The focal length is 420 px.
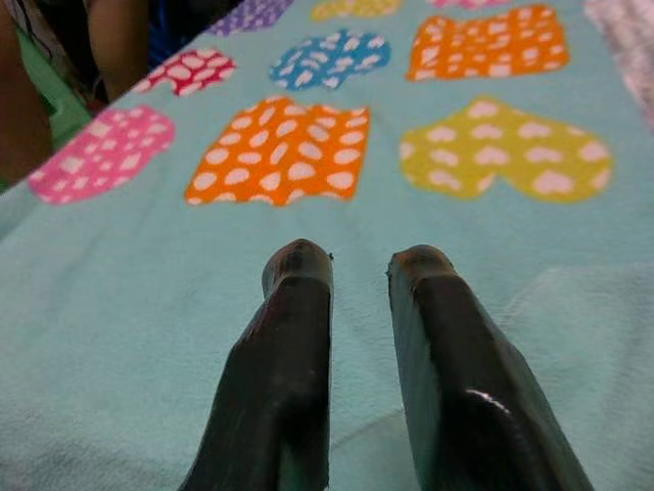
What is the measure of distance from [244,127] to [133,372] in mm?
224

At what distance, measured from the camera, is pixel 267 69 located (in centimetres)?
43.4

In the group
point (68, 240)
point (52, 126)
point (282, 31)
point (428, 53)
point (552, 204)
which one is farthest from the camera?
point (52, 126)

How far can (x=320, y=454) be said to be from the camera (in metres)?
0.07

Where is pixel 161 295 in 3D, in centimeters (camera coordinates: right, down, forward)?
(-9.1, 2.9, 22.8)

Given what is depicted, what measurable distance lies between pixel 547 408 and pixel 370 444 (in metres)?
0.09

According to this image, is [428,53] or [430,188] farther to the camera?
[428,53]

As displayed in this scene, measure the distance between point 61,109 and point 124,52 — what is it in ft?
0.63

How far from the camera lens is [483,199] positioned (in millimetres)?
236

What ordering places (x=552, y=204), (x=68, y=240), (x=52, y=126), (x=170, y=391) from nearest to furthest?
(x=170, y=391) → (x=552, y=204) → (x=68, y=240) → (x=52, y=126)

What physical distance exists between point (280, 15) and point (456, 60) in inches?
11.78

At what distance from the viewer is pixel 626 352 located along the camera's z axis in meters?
0.16

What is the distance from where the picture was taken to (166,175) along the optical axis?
1.044ft

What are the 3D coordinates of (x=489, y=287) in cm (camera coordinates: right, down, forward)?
(7.4, 2.1, 18.9)

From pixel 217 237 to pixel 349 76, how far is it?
0.22 m

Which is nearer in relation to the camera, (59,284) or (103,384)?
(103,384)

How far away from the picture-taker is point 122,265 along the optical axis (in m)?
0.25

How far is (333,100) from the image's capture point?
0.36 metres

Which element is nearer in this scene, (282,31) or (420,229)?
(420,229)

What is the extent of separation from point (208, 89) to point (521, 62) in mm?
293

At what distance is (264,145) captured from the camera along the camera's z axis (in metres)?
0.32

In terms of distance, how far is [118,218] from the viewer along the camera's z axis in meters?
0.29

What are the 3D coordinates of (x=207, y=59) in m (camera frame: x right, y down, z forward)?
(-0.141, -0.215, 0.485)
